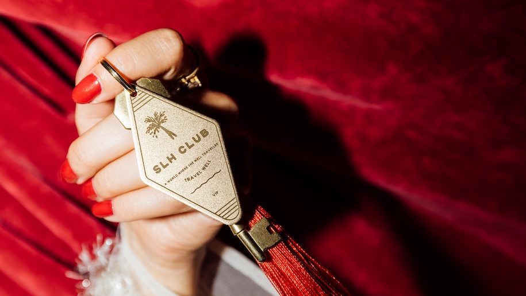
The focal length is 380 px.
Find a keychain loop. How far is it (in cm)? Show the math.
Location: (118, 77)
Edge pixels: (100, 58), (135, 95)
Size in the image = √((135 - 100)² + (95 - 58)²) = 51 px
Actual size ≈ 2.1 cm
Depth = focal length · actual size / size in the image = 380 · 2.1 / 51 = 15.6 cm
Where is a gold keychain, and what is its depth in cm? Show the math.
Location: (185, 155)
Edge pixels: (106, 60), (264, 258)
Size in the image = √((264 - 106)² + (258 - 60)²) = 253 px
Actual size ≈ 10.5 cm
Depth = focal length · actual size / size in the image = 380 · 10.5 / 253 = 15.8 cm
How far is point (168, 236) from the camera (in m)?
0.219
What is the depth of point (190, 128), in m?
0.158
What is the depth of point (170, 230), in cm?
21.9
